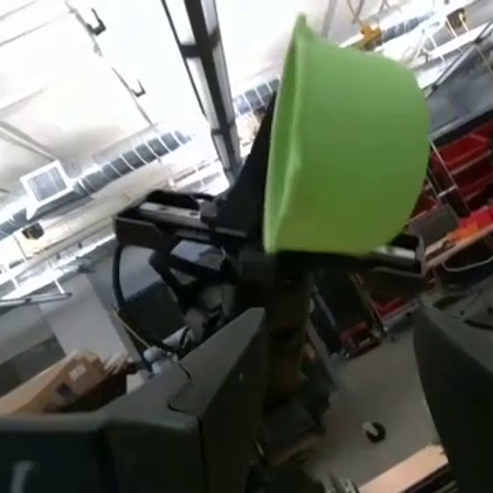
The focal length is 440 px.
Along the tool axis, the green cup @ column 351, row 117 sits beyond the tool tip by 50 mm.
Relative to where the gripper currently aims, the green cup @ column 351, row 117 lies 7 mm right and 46 mm up.
